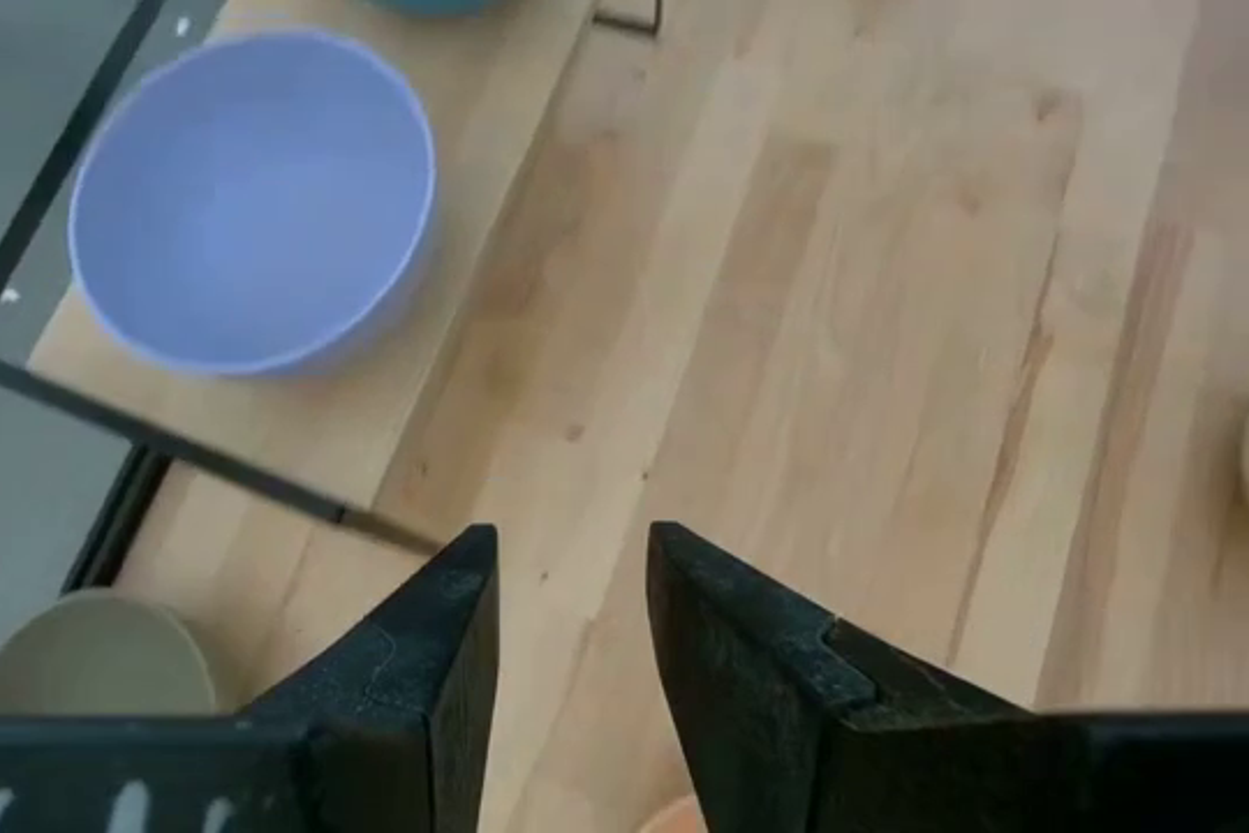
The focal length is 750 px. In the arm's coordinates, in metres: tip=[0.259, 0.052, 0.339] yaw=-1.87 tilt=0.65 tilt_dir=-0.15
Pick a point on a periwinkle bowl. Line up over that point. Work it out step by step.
Periwinkle bowl: pixel (253, 197)
Where the gripper would land: (605, 625)
Gap right in the picture ≈ -0.151 m
Gap up in the picture ≈ 0.183 m
Picture right, in the arm's axes = (cos(yaw), sin(yaw)) = (cos(-1.87), sin(-1.87)) = (-0.295, -0.956)
Picture up, in the arm's axes = (-sin(yaw), cos(yaw)) = (0.956, -0.295)
Move = gap right · picture right + gap up · picture up = -0.151 · (-0.295, -0.956) + 0.183 · (0.956, -0.295) = (0.219, 0.090) m
New position = tip + move = (0.259, 0.052) + (0.219, 0.090) = (0.478, 0.142) m
Distance to move = √(0.219² + 0.090²) = 0.237 m
Lined up already (within 0.02 m)? 0.237 ≥ 0.02, so no
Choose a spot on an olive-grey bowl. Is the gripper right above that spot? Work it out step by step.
Olive-grey bowl: pixel (95, 660)
Where the gripper would land: (605, 625)
Gap right in the picture ≈ -0.300 m
Gap up in the picture ≈ -0.021 m
Picture right, in the arm's axes = (cos(yaw), sin(yaw)) = (cos(-1.87), sin(-1.87)) = (-0.295, -0.956)
Picture up, in the arm's axes = (-sin(yaw), cos(yaw)) = (0.956, -0.295)
Move = gap right · picture right + gap up · picture up = -0.300 · (-0.295, -0.956) + (-0.021) · (0.956, -0.295) = (0.068, 0.293) m
New position = tip + move = (0.259, 0.052) + (0.068, 0.293) = (0.327, 0.345) m
Distance to move = √(0.068² + 0.293²) = 0.301 m
Lined up (within 0.02 m)? 0.301 ≥ 0.02, so no
